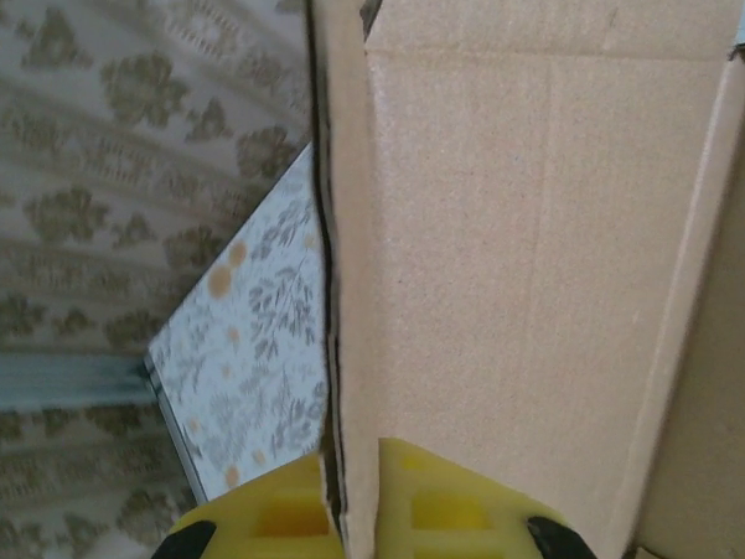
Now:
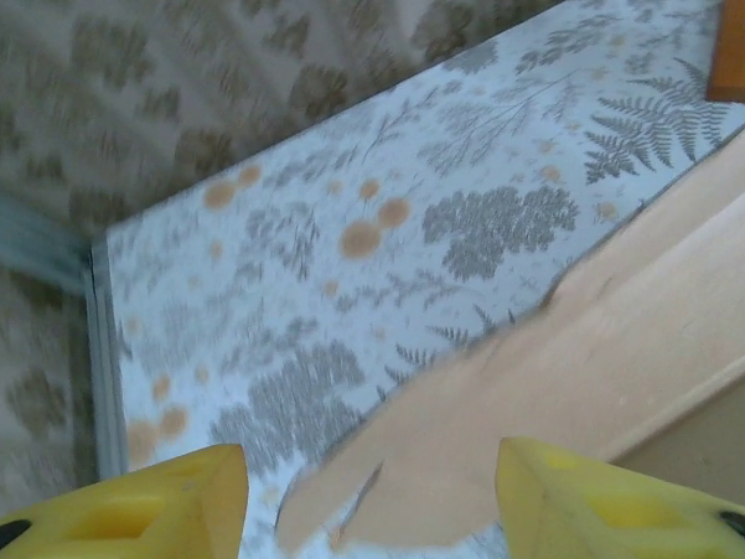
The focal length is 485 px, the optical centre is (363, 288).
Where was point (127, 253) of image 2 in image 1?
[168, 361]
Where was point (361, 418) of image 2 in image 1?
hidden
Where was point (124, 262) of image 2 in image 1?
[168, 370]
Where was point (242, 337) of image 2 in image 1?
[279, 414]
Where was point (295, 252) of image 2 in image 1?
[297, 318]
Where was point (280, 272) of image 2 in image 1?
[291, 341]
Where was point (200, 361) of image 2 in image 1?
[254, 445]
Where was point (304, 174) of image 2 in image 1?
[281, 237]
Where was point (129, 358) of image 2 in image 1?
[200, 457]
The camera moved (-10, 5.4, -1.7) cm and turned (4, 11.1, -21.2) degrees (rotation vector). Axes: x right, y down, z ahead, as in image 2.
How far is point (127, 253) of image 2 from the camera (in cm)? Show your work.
Match in image 1: (168, 361)
Lens distortion: small
With the camera's turn undone = (168, 361) rotated by (-4, -11.1, 21.2) degrees = (26, 302)
Disparity in x = 26 - 127 = -101 px
Pixels from centre = 26 - 363 = -337 px
Depth = (focal length * move right - pixels from centre * move ahead) / disparity = (485 * (-10) - (-337) * (-1.7)) / (-101) = (-4850 - 572.9) / (-101) = -5422.9 / (-101) = 53.7 cm
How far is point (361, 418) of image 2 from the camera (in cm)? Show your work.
Match in image 1: hidden, so can't triangulate
Estimated depth ≈ 39.3 cm
